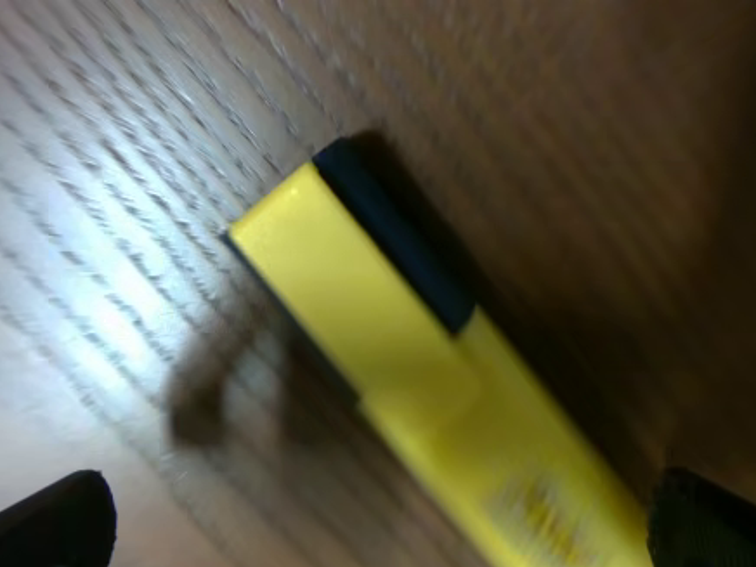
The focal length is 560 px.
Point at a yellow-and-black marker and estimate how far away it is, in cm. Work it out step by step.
Position in the image: (479, 432)
Opposite edges: (402, 460), (524, 362)
Size in the image = sqrt((524 - 402)^2 + (460 - 362)^2) = 156 px
Real size ≈ 2.5 cm
Depth = focal length * real size / size in the image = 560 * 2.5 / 156 = 9.0 cm
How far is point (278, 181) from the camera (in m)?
0.092
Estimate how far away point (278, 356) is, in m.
0.103
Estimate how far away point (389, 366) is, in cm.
8.5
